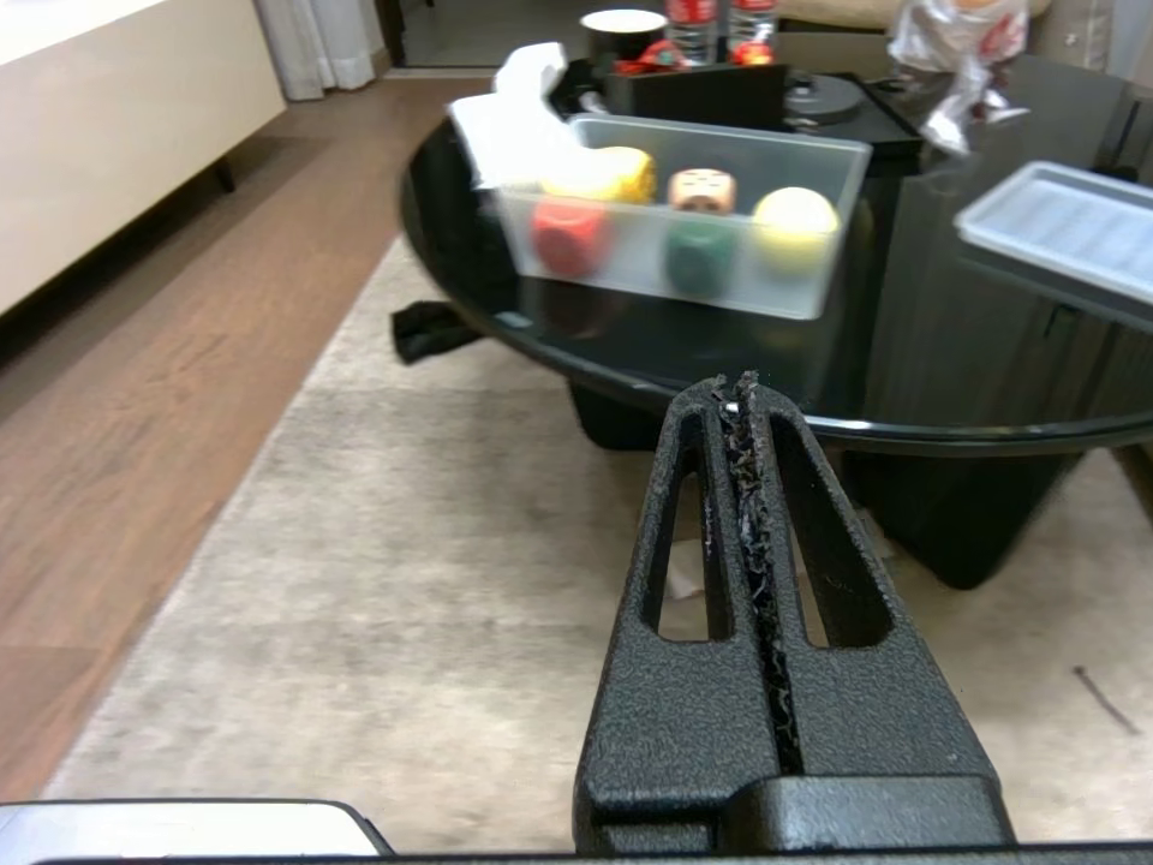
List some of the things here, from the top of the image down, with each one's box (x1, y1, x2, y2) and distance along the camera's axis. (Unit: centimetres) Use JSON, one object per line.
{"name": "white tissue", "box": [449, 42, 584, 189], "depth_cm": 76.6}
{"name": "clear plastic bin", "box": [497, 115, 871, 320], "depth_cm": 57.3}
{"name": "yellow ball", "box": [542, 147, 657, 204], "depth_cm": 65.5}
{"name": "wooden block", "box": [669, 169, 736, 215], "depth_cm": 63.8}
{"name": "yellow ball", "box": [753, 187, 841, 274], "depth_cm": 52.8}
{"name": "red ball", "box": [531, 198, 610, 279], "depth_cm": 59.2}
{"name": "green ball", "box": [665, 219, 740, 297], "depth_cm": 56.4}

